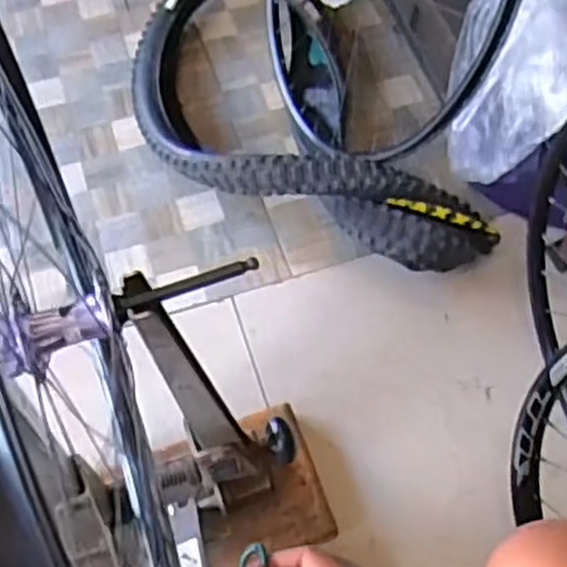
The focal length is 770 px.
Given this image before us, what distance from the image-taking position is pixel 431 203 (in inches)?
43.20

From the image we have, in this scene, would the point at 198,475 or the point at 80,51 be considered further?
the point at 80,51

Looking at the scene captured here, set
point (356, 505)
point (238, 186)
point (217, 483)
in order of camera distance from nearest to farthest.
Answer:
point (217, 483) < point (356, 505) < point (238, 186)

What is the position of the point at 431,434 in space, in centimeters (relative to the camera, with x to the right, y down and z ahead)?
(20.0, 20.4, 104.6)

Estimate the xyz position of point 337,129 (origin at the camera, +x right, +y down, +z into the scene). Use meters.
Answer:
(0.087, -0.249, 1.249)

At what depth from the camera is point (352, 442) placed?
1.048m

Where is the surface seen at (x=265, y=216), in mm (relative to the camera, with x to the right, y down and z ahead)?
(-28, -105, 1224)

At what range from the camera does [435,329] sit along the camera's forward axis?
112.9cm

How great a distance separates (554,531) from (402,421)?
595 millimetres

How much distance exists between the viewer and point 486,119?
1.034m

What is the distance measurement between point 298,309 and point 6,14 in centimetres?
85.1

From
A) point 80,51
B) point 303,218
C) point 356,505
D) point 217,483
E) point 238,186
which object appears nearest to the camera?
point 217,483

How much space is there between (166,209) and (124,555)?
22.46 inches

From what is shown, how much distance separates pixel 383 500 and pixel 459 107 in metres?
0.511

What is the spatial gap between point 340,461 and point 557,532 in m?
0.579

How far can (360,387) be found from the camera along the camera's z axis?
1.096 m

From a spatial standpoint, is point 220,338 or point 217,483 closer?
point 217,483

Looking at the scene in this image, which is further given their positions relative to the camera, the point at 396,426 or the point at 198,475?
the point at 396,426

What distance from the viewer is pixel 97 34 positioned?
1.446 metres

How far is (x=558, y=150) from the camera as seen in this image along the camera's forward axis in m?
0.881

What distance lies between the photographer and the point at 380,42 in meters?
1.405

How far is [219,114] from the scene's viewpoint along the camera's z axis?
1.325 metres

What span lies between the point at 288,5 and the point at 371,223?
0.487m
